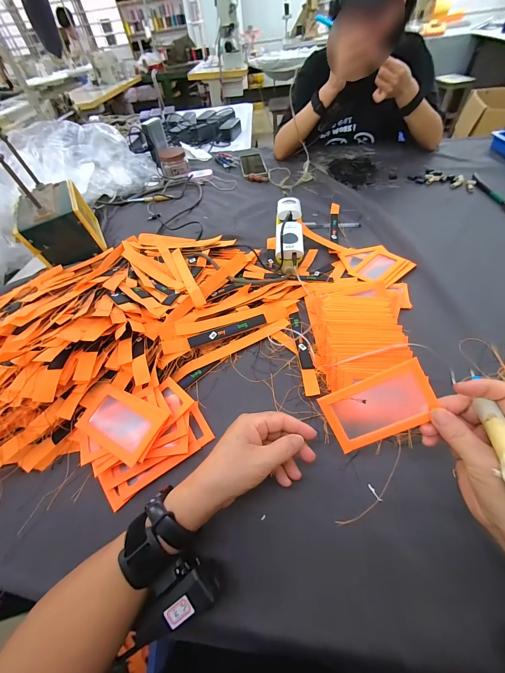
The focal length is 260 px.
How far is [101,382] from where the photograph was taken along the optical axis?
36.5 centimetres

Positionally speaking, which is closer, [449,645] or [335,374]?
[449,645]

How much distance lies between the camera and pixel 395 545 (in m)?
0.26

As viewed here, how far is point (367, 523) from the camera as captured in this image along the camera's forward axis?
0.913 feet

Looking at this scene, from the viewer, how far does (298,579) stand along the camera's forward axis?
26.2 centimetres

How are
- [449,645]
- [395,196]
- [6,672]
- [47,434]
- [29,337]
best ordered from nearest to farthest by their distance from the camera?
[6,672]
[449,645]
[47,434]
[29,337]
[395,196]

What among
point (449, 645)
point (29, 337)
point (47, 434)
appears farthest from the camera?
point (29, 337)

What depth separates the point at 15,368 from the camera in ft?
1.12

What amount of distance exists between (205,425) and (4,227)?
0.69 m

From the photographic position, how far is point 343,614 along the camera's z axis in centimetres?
24.1

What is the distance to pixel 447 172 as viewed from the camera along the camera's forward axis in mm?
701

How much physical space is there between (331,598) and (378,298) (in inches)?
15.19

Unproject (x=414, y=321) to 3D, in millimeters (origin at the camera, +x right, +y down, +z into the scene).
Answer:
(276, -26, 442)

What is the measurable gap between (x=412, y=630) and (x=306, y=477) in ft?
0.47

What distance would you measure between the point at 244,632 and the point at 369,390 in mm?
278

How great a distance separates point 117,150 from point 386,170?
816 mm

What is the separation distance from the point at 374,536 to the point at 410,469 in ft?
0.28

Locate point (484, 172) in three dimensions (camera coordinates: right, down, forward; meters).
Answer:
(0.623, -0.441, 0.696)

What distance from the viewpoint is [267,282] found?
0.51m

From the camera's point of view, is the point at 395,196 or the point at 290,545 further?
the point at 395,196

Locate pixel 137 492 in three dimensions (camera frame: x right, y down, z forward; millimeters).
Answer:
(-140, 191, 316)

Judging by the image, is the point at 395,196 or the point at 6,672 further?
the point at 395,196

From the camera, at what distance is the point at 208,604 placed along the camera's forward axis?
0.22 m
